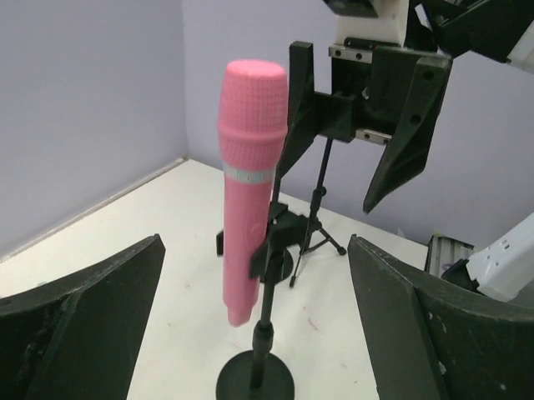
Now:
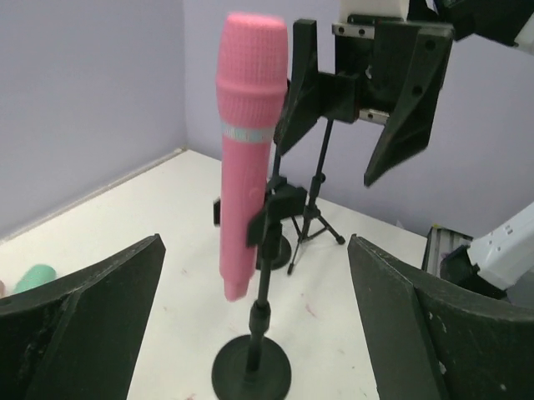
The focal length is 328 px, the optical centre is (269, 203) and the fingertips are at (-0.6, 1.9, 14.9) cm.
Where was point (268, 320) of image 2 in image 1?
[271, 341]
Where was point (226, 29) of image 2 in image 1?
[227, 78]
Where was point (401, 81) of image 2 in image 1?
[399, 107]
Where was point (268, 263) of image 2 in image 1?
[271, 287]
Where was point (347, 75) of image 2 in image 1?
[344, 96]
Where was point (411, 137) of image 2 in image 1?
[409, 162]
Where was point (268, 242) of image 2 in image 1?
[270, 269]
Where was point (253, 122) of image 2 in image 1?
[254, 165]
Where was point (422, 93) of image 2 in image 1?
[420, 122]
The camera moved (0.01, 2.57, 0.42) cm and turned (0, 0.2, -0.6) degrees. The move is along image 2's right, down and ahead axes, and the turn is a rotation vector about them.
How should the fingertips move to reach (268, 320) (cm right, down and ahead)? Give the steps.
In image 1: (271, 341)
Lens distortion: small
With the camera's turn undone = (271, 341) rotated by (0, -0.2, 0.6) degrees = (268, 341)
Shift in y = 341 − 320 = 21 px
Pixels from centre = 341 − 203 = 138 px
Depth = (focal length × move down − pixels from centre × move ahead) ÷ shift = (328 × 2.57 − 138 × 0.42) ÷ 21 = (842.96 − 57.96) ÷ 21 = 785 ÷ 21 = 37.4 cm
Right of the camera = (x − centre x) × depth ÷ focal length = (268 − 269) × 37.4 ÷ 328 = -0.1 cm
Down from the camera = (y − centre y) × depth ÷ focal length = (320 − 203) × 37.4 ÷ 328 = 13.3 cm
Offset = (right, down, depth) − fingertips = (-0.1, 13.3, 37.4) − (-0.6, 1.9, 14.9) = (0.5, 11.4, 22.5) cm
Is that point where the fingertips would close? no
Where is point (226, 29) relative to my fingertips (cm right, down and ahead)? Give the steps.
In image 1: (227, 78)
Lens distortion: small
With the camera's turn undone = (227, 78) rotated by (0, -0.2, 0.6) degrees = (227, 78)
Shift in y = 78 − 29 = 49 px
Pixels from centre = 78 − 203 = -125 px
Depth = (focal length × move down − pixels from centre × move ahead) ÷ shift = (328 × 2.57 − (-125) × 0.42) ÷ 49 = (842.96 − (-52.5)) ÷ 49 = 895.46 ÷ 49 = 18.3 cm
Right of the camera = (x − centre x) × depth ÷ focal length = (226 − 269) × 18.3 ÷ 328 = -2.4 cm
Down from the camera = (y − centre y) × depth ÷ focal length = (29 − 203) × 18.3 ÷ 328 = -9.7 cm
Offset = (right, down, depth) − fingertips = (-2.4, -9.7, 18.3) − (-0.6, 1.9, 14.9) = (-1.8, -11.6, 3.4) cm
Is that point where the fingertips would close? no
